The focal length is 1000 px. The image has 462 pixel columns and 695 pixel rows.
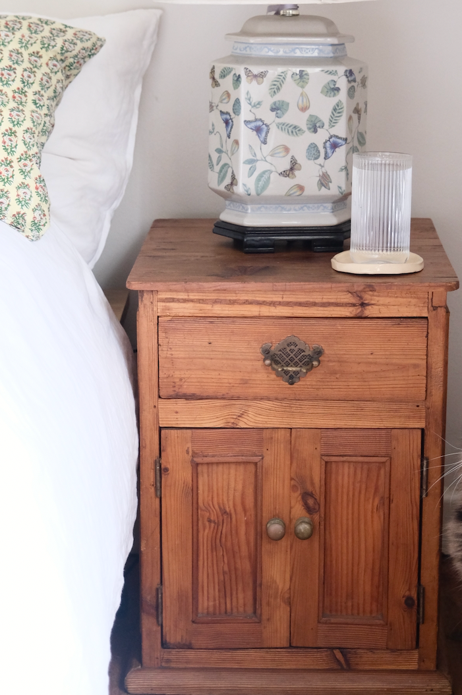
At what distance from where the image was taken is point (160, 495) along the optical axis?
1.53 m

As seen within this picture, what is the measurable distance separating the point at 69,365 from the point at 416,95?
885 millimetres

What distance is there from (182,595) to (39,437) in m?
0.63

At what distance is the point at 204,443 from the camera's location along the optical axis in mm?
1497

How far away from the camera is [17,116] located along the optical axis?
1349 millimetres

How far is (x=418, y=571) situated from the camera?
152 cm

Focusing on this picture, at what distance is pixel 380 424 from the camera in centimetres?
147

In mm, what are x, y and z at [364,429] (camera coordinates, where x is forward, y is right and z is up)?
(1476, 196, -120)

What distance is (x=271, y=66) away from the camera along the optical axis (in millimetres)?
1468

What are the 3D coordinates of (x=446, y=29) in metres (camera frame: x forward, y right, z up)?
(1.72, 0.38, 0.57)

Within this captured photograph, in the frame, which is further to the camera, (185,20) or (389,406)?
(185,20)

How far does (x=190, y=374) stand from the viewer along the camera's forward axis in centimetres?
146

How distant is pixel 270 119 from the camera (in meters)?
1.49

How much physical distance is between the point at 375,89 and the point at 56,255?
0.70 metres

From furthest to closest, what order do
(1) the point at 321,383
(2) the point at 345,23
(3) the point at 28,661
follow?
(2) the point at 345,23, (1) the point at 321,383, (3) the point at 28,661

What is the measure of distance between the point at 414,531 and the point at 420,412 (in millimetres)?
188

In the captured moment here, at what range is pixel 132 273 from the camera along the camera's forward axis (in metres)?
1.45

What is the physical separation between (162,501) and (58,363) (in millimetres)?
400

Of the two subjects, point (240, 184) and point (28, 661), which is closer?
point (28, 661)

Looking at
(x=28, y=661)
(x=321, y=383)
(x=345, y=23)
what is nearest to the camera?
(x=28, y=661)

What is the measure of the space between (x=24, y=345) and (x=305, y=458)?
20.7 inches

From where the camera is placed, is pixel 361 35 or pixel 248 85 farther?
pixel 361 35

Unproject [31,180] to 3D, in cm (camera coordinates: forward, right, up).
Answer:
(135, -27, 23)
